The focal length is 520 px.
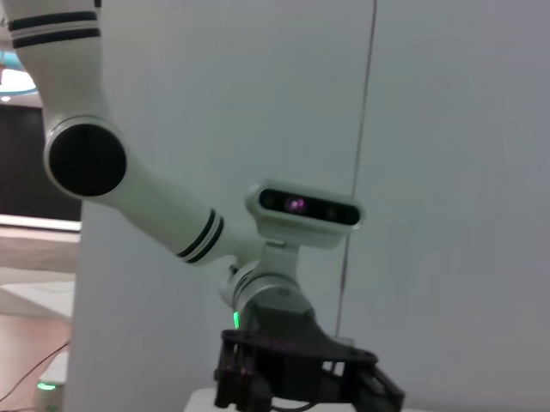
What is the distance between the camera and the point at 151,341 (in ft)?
2.313

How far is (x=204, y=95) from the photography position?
0.698 metres

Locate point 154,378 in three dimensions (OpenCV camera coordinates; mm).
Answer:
(-171, 232, 706)

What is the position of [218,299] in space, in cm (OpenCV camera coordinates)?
(-8.4, 12.4, 70.3)

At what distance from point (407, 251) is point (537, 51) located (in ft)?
1.031

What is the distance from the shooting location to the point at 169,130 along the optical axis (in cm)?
70.0

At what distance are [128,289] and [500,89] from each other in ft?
1.851

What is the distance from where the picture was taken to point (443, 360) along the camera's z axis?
2.337 feet

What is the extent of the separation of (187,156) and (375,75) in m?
0.273

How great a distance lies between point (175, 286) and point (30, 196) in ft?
9.553

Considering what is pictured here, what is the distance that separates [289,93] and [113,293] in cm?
35.7

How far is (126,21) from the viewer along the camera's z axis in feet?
2.273

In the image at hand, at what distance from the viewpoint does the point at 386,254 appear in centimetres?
70.7

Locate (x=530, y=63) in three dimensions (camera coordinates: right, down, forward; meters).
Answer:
(0.331, -0.190, 0.696)

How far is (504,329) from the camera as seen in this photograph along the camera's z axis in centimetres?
71.3

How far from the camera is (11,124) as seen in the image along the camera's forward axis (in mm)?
3198

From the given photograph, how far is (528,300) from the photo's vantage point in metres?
0.711

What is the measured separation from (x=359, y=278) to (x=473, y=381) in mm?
210
